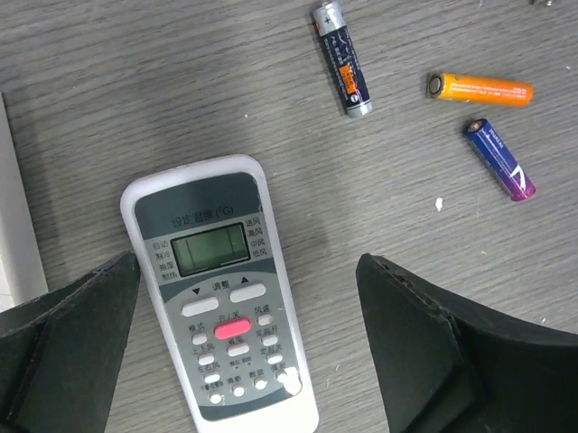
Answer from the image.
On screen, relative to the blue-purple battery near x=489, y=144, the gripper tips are lower.
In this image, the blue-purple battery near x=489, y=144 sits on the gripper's right.
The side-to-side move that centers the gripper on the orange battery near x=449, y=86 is 7.8 cm to the right.
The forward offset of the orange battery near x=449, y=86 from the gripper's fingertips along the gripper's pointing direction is 5.7 cm.
